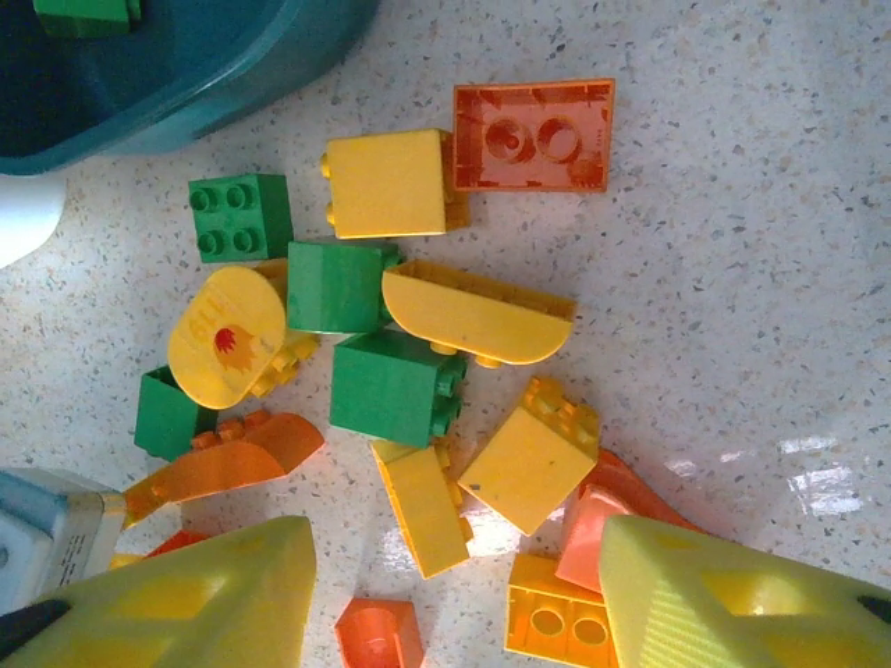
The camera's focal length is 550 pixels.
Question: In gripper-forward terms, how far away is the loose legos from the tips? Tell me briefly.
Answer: Roughly 9.4 cm.

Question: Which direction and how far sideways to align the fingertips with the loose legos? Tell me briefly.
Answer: Approximately 1.9 cm to the left.

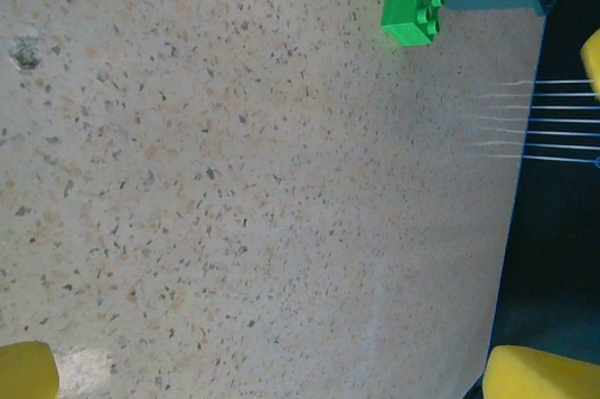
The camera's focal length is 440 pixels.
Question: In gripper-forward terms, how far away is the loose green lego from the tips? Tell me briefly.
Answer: Roughly 19.2 cm.

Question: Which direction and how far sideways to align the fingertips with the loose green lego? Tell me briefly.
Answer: Approximately 7.7 cm to the right.

